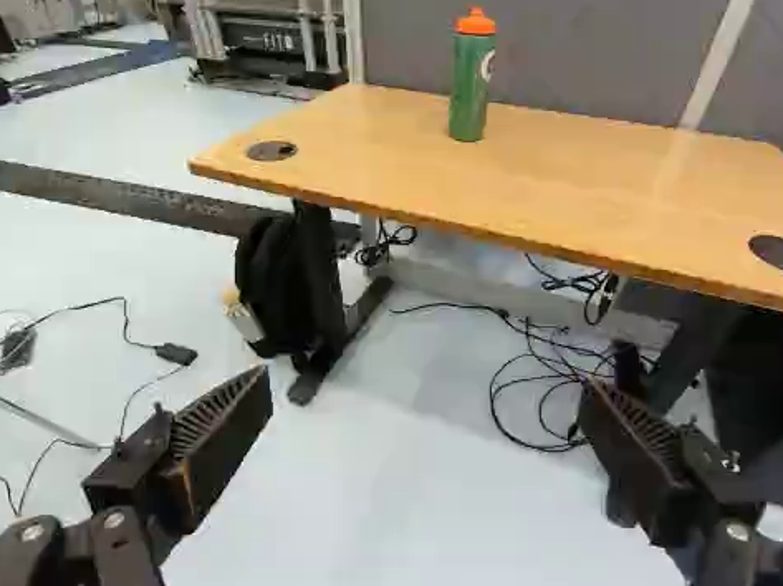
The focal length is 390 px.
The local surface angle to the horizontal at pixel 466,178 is 0°.
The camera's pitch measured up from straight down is 48°.
